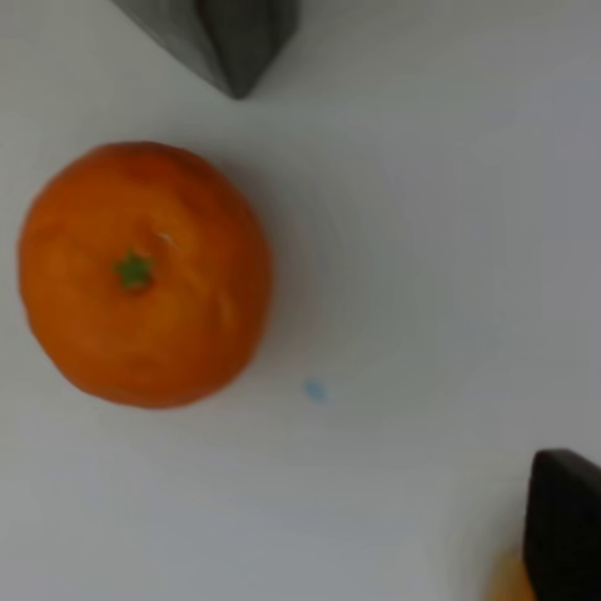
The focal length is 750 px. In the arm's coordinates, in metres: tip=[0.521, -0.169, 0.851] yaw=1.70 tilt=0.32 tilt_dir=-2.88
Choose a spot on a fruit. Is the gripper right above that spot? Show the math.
Fruit: pixel (144, 262)
Where the gripper would land: (251, 372)
Offset right in the picture ≈ -0.027 m
Offset up in the picture ≈ 0.037 m
Picture right, in the arm's axes = (cos(yaw), sin(yaw)) = (cos(1.70), sin(1.70)) = (-0.129, 0.992)
Picture up, in the arm's axes = (-sin(yaw), cos(yaw)) = (-0.992, -0.129)
Move = offset right × picture right + offset up × picture up = -0.027 × (-0.129, 0.992) + 0.037 × (-0.992, -0.129) = (-0.033, -0.032) m
New position = tip + move = (0.521, -0.169) + (-0.033, -0.032) = (0.488, -0.201) m
Distance to move = √((-0.033)² + (-0.032)²) = 0.046 m
Lined up (within 0.02 m)? 0.046 ≥ 0.02, so no
